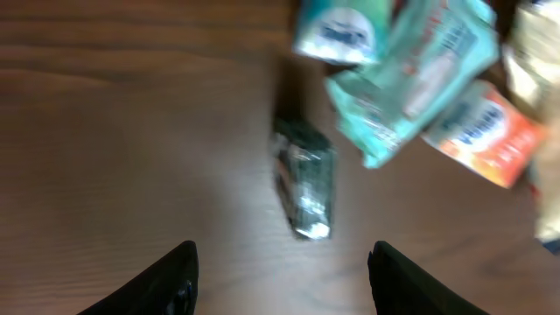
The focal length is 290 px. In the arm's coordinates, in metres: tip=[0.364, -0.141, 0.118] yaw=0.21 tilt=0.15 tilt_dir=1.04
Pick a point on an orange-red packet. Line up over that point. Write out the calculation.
Orange-red packet: pixel (481, 131)
Where the gripper would land: (264, 146)
Error right in the picture ≈ 0.137 m
Error up in the picture ≈ 0.021 m
Picture right, in the arm's axes = (cos(yaw), sin(yaw)) = (cos(0.21), sin(0.21)) = (0.978, 0.208)
Picture up, in the arm's axes = (-sin(yaw), cos(yaw)) = (-0.208, 0.978)
Move = error right × picture right + error up × picture up = 0.137 × (0.978, 0.208) + 0.021 × (-0.208, 0.978) = (0.130, 0.049) m
New position = tip + move = (0.364, -0.141) + (0.130, 0.049) = (0.494, -0.092) m
Length of the move = √(0.130² + 0.049²) = 0.139 m
Lined up to begin with (within 0.02 m)? 0.139 ≥ 0.02, so no
